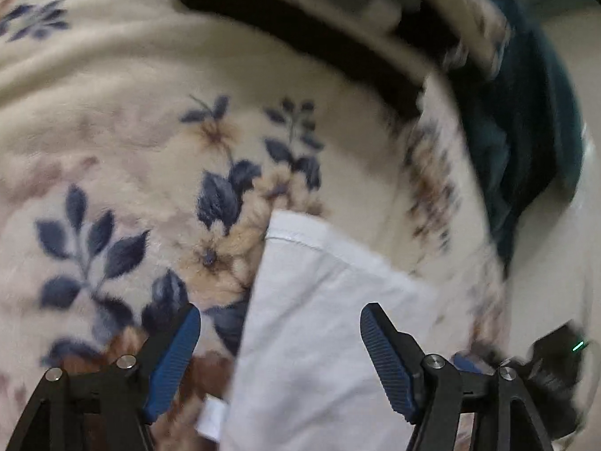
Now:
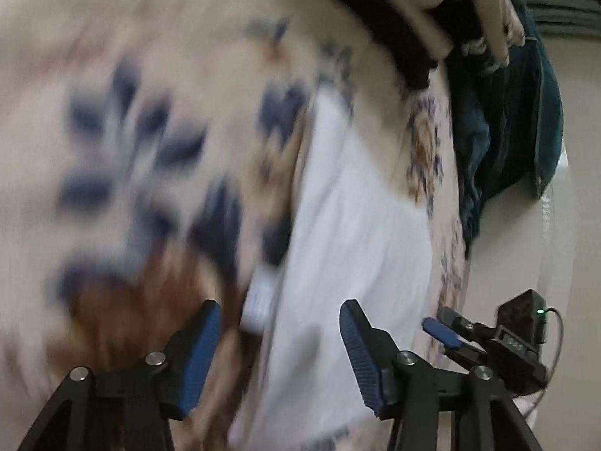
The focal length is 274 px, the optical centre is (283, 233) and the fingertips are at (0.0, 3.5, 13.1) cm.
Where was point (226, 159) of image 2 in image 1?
[169, 255]
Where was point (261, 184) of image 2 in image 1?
[207, 273]
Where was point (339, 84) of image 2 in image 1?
[297, 148]
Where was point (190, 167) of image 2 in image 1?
[136, 266]
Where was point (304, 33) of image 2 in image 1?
[249, 104]
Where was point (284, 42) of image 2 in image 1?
[226, 121]
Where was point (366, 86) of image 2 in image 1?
[338, 136]
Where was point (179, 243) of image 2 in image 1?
[134, 325]
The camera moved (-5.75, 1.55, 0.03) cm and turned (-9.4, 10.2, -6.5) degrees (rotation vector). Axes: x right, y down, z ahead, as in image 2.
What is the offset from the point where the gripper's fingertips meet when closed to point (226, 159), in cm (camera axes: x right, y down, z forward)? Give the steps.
Same point in image 1: (169, 255)
Lens distortion: small
Without the rotation = (169, 255) rotated by (9.4, -10.2, 6.5) degrees = (106, 192)
Shift in x = 106 - 226 = -120 px
Pixels from centre = 106 - 283 = -177 px
Depth = (focal length · move right - pixels from centre · move ahead) / shift = (274 · (-5.75) - (-177) · 0.03) / (-120) = (-1575.5 - (-5.31)) / (-120) = -1570.19 / (-120) = 13.1 cm
Right of the camera ≈ -2.9 cm
Down from the camera ≈ -3.7 cm
Offset = (right, down, depth) - fingertips = (-2.9, -3.7, 13.1) - (0.0, 3.5, 13.1) = (-2.9, -7.2, 0.0) cm
Would the fingertips close on that exact spot? no
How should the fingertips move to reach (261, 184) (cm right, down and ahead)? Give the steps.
Same point in image 1: (207, 273)
Lens distortion: small
Without the rotation = (207, 273) rotated by (9.4, -10.2, 6.5) degrees = (150, 217)
Shift in x = 150 - 261 = -111 px
Pixels from centre = 150 - 283 = -133 px
Depth = (focal length · move right - pixels from centre · move ahead) / shift = (274 · (-5.75) - (-133) · 0.03) / (-111) = (-1575.5 - (-3.99)) / (-111) = -1571.51 / (-111) = 14.2 cm
Right of the camera = (x - centre x) · depth / focal length = (261 - 283) · 14.2 / 274 = -1.1 cm
Down from the camera = (y - centre y) · depth / focal length = (184 - 233) · 14.2 / 274 = -2.5 cm
Offset = (right, down, depth) - fingertips = (-1.1, -2.5, 14.2) - (0.0, 3.5, 13.1) = (-1.1, -6.0, 1.1) cm
Would the fingertips close on that exact spot? no
